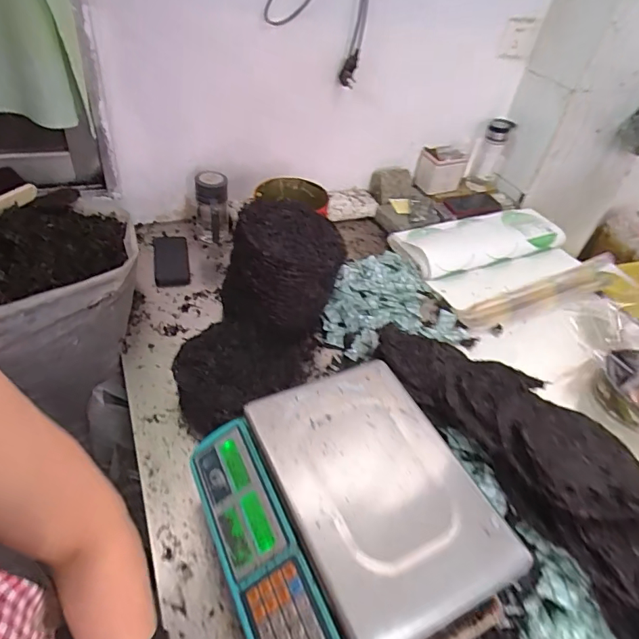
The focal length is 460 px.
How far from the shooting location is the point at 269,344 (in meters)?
0.842

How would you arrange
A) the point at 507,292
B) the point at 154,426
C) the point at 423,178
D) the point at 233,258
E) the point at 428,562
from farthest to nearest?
the point at 423,178
the point at 507,292
the point at 233,258
the point at 154,426
the point at 428,562

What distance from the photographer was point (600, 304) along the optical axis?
1.147 meters

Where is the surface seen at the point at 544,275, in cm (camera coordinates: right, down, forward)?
(52.9, -10.4, 108.8)

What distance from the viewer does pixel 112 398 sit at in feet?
2.720

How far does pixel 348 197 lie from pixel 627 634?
1.035 m

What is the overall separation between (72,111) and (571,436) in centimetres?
103.2

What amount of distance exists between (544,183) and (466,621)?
1209 mm

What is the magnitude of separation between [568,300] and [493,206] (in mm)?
337

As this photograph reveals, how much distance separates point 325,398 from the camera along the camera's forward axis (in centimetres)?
64.9

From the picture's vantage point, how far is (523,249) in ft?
3.949

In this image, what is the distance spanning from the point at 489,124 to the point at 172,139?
824 millimetres

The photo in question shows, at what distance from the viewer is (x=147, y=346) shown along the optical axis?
0.879m

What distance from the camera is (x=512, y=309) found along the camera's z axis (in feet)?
3.419

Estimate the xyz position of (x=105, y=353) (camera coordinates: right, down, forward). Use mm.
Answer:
(-384, 61, 833)

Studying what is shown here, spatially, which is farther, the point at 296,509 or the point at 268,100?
the point at 268,100

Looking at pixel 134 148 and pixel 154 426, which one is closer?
pixel 154 426

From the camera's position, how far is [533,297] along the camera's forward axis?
1060 millimetres

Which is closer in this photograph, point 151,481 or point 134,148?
point 151,481

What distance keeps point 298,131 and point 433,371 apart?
0.796 m

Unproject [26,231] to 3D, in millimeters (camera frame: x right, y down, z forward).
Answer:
(-518, -156, 820)

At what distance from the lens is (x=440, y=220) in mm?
1224

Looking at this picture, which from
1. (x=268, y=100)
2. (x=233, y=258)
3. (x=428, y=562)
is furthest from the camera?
(x=268, y=100)
